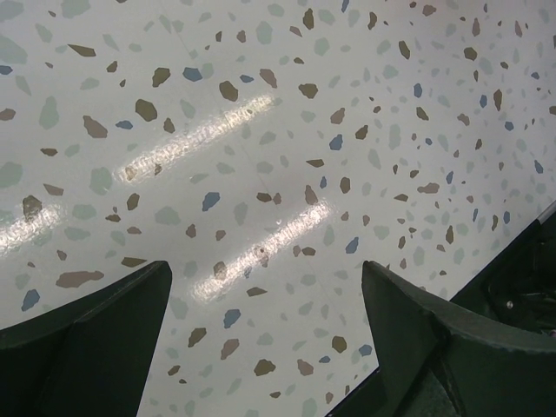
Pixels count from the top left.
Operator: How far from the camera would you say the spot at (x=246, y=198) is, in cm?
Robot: 29.9
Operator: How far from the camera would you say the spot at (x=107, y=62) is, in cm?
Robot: 26.0
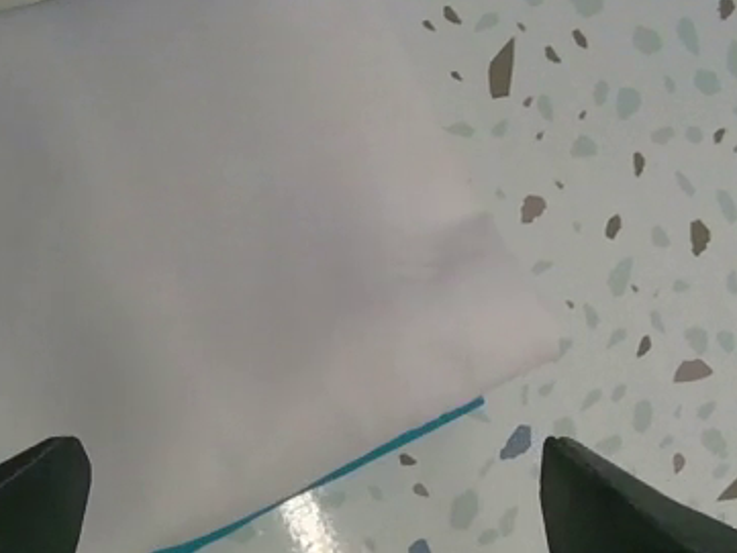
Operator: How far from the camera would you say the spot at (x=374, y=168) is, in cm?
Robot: 32.2
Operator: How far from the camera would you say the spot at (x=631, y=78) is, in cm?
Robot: 42.8
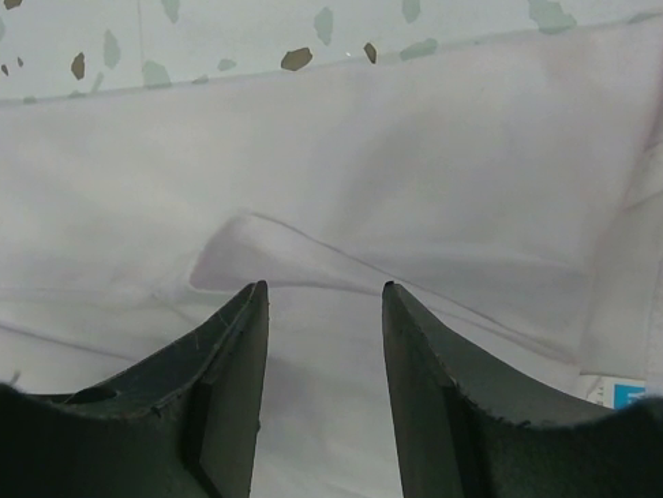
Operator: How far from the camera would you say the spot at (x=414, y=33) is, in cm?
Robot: 19.8
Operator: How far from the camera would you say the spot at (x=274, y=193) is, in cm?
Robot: 23.0
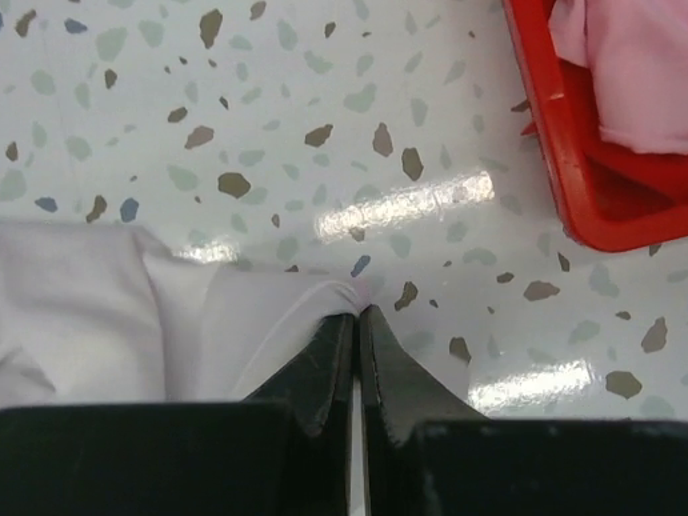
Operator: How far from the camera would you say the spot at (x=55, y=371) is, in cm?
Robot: 30.6
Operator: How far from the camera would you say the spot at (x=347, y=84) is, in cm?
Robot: 32.6
